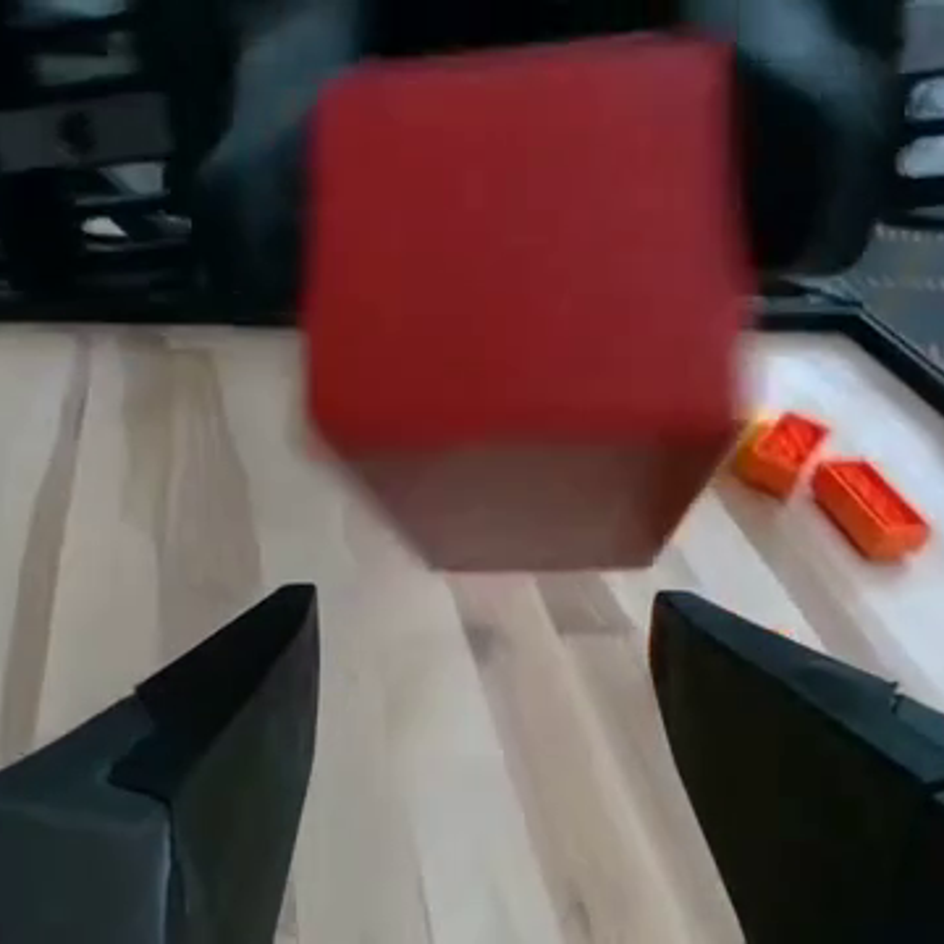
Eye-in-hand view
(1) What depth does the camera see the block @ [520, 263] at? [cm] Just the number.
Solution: 6.5
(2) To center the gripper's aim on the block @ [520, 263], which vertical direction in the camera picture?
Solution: up
